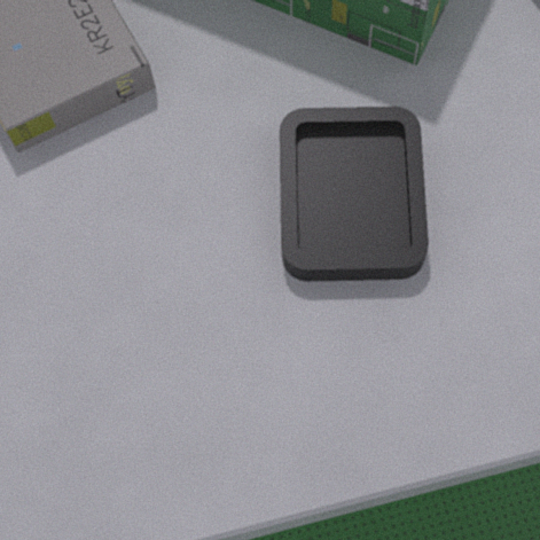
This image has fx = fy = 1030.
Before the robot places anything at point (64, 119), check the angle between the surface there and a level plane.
90 deg.

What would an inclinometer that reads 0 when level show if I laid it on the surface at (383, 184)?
0 deg.

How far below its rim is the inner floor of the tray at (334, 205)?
0.8 cm.

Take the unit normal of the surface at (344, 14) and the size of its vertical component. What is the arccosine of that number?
90 deg.

